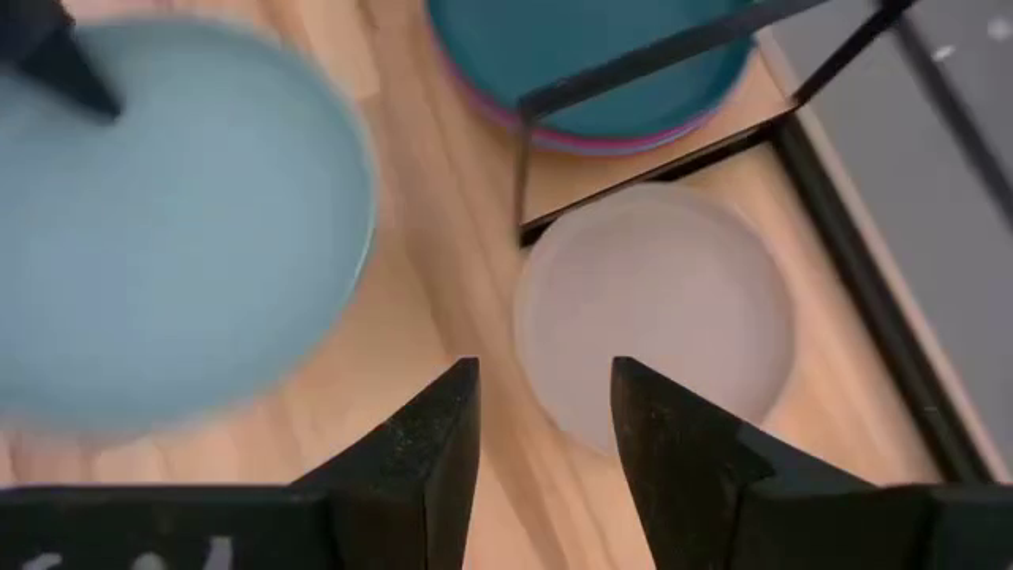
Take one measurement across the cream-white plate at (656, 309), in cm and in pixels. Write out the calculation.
Real size ≈ 19.1 cm
Edge pixels: (514, 341), (786, 286)
Size in the image = √((786 − 514)² + (341 − 286)²) = 278 px
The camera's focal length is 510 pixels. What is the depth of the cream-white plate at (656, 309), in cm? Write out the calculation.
Distance = focal length × real size / size in the image = 510 × 19.1 / 278 = 35.0 cm
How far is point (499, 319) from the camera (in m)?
0.355
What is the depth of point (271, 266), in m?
0.238
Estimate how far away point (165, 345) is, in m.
0.230
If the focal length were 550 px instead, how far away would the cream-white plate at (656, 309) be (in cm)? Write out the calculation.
Distance = focal length × real size / size in the image = 550 × 19.1 / 278 = 37.8 cm
